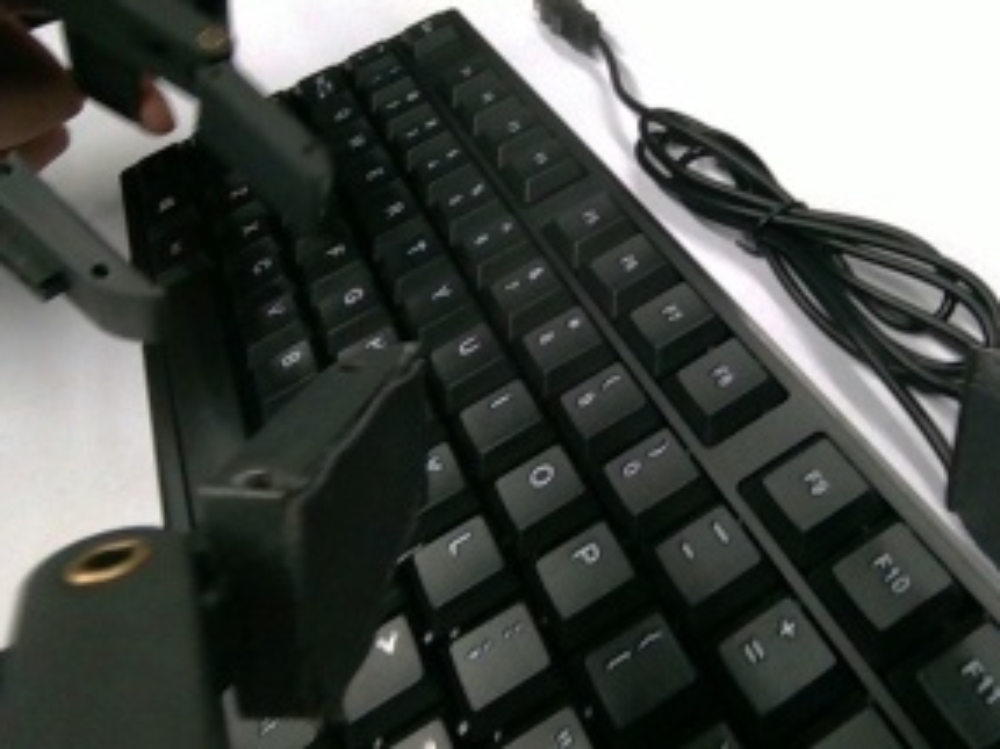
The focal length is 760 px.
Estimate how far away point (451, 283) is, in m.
0.18
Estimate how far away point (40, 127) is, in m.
0.20
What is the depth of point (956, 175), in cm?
19.8
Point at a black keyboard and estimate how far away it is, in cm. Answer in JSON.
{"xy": [688, 583], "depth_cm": 12.4}
